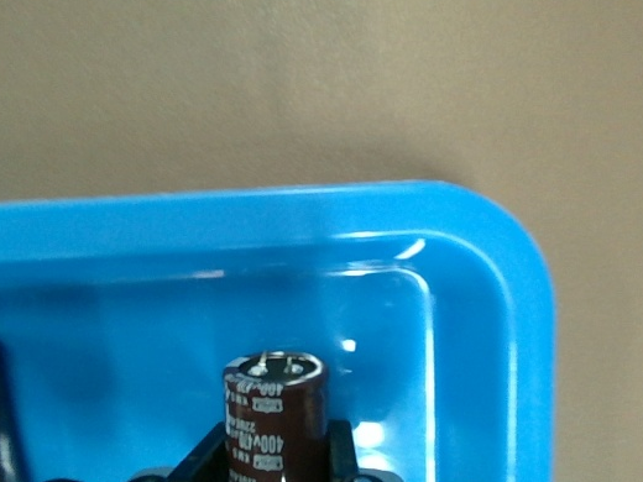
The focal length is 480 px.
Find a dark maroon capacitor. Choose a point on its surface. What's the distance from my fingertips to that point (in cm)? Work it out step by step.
Where the fingertips would meet: pixel (279, 464), depth ≈ 16.4 cm
Dark maroon capacitor: pixel (276, 389), depth ≈ 12.3 cm
Forward = object depth − fingertip depth = 12.3 − 16.4 = -4.1 cm
Right of the fingertips ≈ 0.2 cm
Down from the fingertips ≈ -3.5 cm
Straight-line distance = √(forward² + right² + down²) = √((-4.1)² + 0.2² + (-3.5)²) = 5.4 cm
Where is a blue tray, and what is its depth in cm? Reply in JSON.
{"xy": [120, 302], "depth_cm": 15.0}
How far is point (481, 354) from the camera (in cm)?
13.3
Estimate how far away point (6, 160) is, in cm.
14.5
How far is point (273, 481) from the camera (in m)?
0.13
